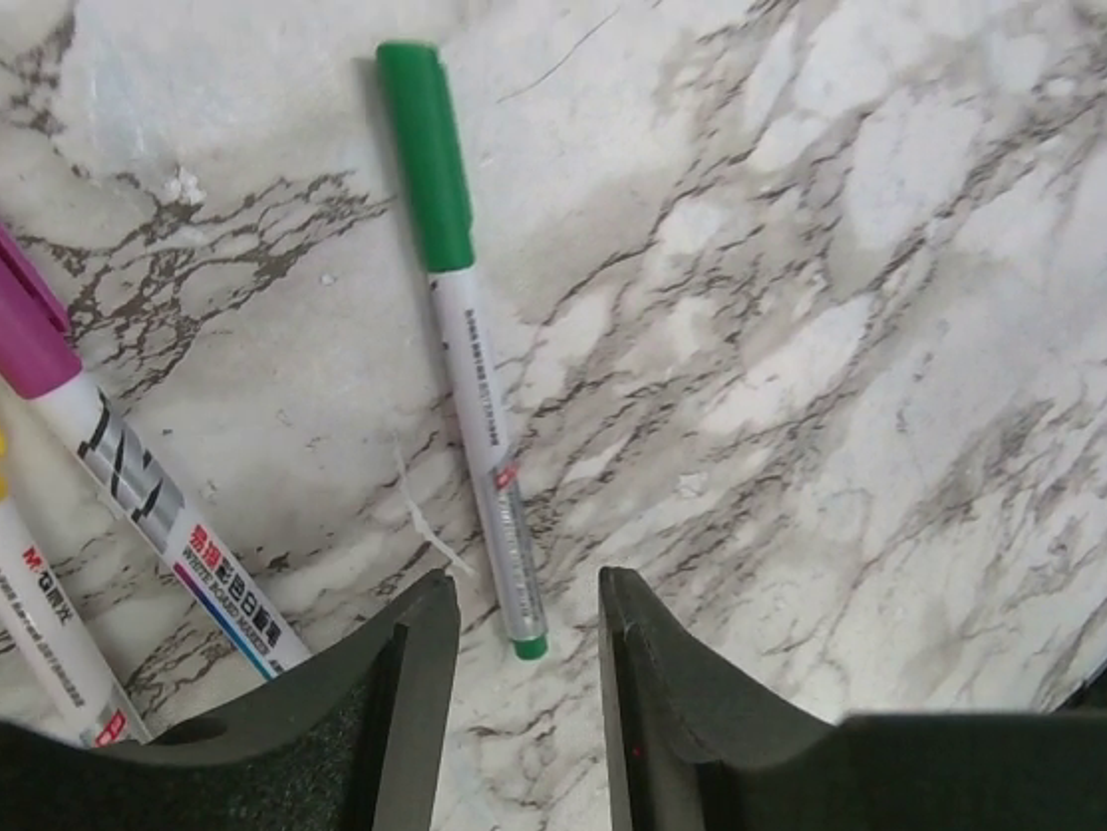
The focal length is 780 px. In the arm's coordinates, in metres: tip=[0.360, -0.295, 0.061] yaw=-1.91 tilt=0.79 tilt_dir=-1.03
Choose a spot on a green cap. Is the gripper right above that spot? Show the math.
Green cap: at (412, 78)
Going straight down, the gripper lands at: (432, 522)
Error right in the picture ≈ -0.005 m
Error up in the picture ≈ 0.092 m
Picture right, in the arm's axes = (cos(yaw), sin(yaw)) = (cos(-1.91), sin(-1.91)) = (-0.333, -0.943)
Picture up, in the arm's axes = (-sin(yaw), cos(yaw)) = (0.943, -0.333)
Move = error right * picture right + error up * picture up = -0.005 * (-0.333, -0.943) + 0.092 * (0.943, -0.333) = (0.088, -0.026) m
New position = tip + move = (0.360, -0.295) + (0.088, -0.026) = (0.448, -0.321) m
Distance to move = sqrt(0.088^2 + (-0.026)^2) = 0.092 m
Lined up (within 0.02 m)? 0.092 >= 0.02, so no
